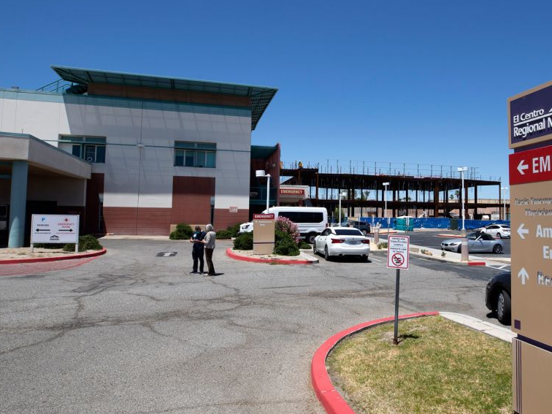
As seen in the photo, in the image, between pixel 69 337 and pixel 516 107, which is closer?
pixel 516 107

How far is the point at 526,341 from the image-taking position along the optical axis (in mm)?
4133

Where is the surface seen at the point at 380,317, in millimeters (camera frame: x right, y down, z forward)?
(2098, 2213, 8910)

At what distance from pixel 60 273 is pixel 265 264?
6.91m

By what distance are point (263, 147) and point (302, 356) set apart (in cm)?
4814

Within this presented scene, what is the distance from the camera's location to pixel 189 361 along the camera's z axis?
21.8 ft

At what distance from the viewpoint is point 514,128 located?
4.40 meters

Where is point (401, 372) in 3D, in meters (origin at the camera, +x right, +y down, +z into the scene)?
(1.57, 2.04, 5.49)

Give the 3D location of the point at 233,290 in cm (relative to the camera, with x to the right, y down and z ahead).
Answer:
(-106, 221, 1236)

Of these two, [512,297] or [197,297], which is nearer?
[512,297]

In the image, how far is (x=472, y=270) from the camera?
17219 millimetres

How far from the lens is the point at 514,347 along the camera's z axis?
4.20 m

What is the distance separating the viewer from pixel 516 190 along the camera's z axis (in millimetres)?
4243

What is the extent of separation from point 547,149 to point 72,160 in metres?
32.5

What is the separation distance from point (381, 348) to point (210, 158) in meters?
34.9

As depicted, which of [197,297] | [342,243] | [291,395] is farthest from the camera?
[342,243]

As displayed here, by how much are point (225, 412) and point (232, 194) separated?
35.6m

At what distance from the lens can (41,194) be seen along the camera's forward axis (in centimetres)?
3815

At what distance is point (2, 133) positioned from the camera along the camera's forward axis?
2277 cm

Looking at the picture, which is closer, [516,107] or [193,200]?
[516,107]

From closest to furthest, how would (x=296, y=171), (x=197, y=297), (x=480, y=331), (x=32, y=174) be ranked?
(x=480, y=331) < (x=197, y=297) < (x=32, y=174) < (x=296, y=171)

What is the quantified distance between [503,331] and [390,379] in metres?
3.27

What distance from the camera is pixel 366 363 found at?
19.2ft
